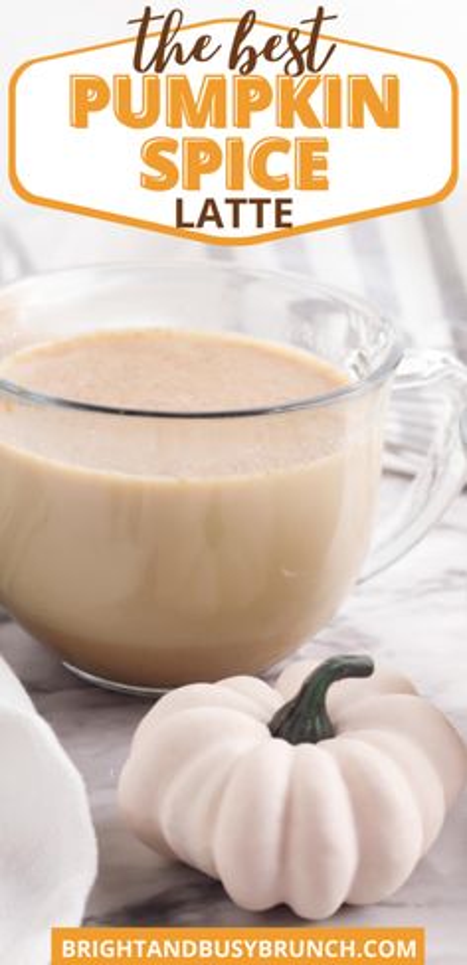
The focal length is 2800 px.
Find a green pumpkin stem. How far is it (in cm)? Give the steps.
Pixel: (313, 701)
Opposite edges: (283, 738), (357, 657)
Size in the image = √((357 - 283)² + (738 - 657)²) = 110 px
Physical size ≈ 2.2 cm
Distance = focal length · physical size / size in the image = 2800 · 2.2 / 110 = 56.0 cm
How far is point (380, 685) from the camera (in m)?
0.588
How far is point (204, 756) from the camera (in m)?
0.562
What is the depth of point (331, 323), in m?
0.655
